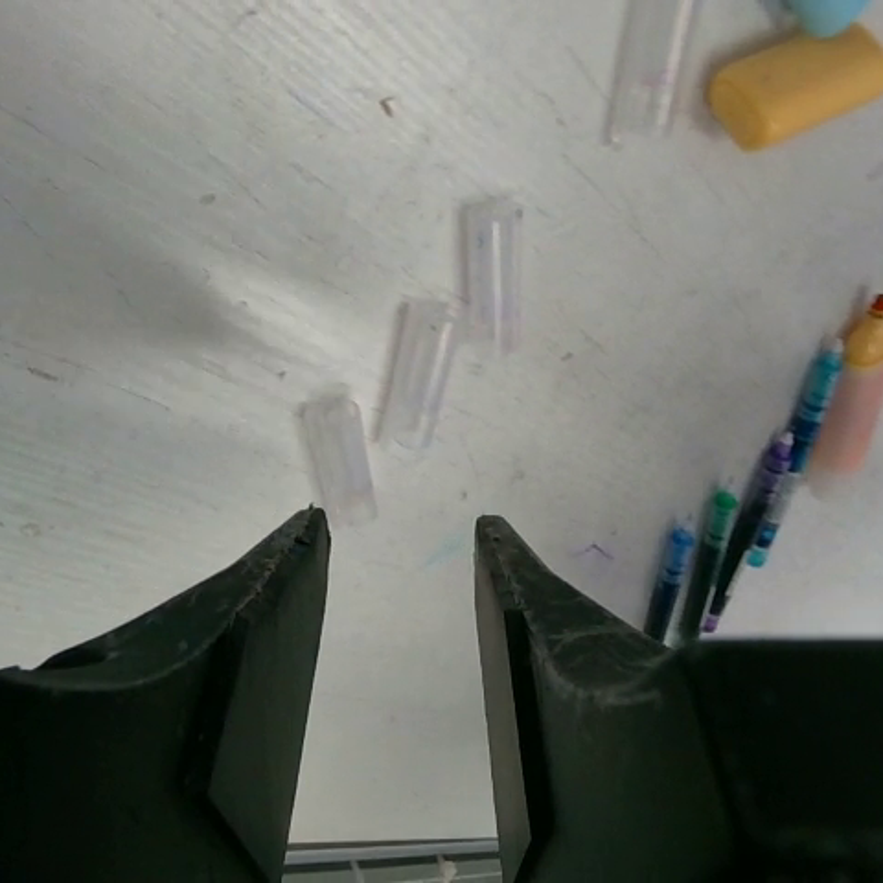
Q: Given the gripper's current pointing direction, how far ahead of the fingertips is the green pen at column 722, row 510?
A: 0.089 meters.
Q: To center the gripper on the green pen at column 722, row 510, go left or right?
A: Right.
